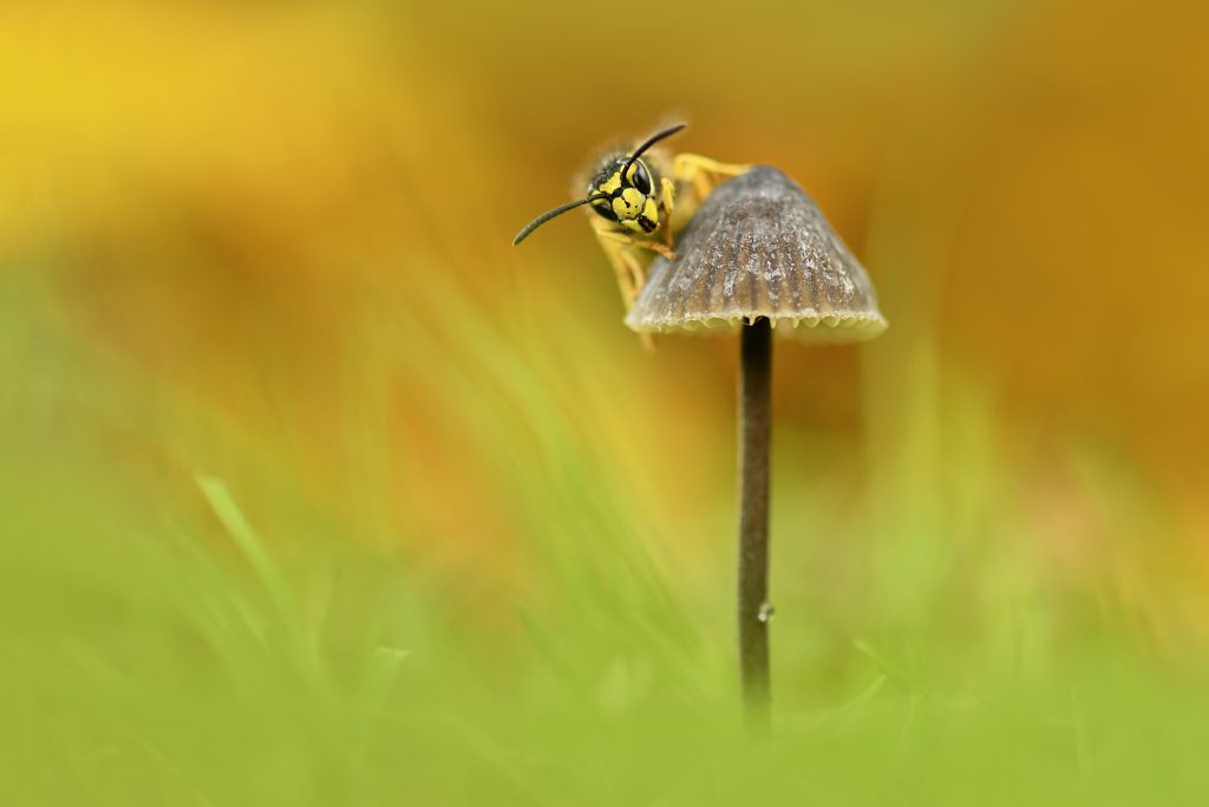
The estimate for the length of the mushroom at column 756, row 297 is 0.029 m.
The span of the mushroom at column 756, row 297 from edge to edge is 0.013 m.
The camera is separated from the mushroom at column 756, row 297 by 0.087 m.
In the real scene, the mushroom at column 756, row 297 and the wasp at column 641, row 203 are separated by 0.009 m, point to point.
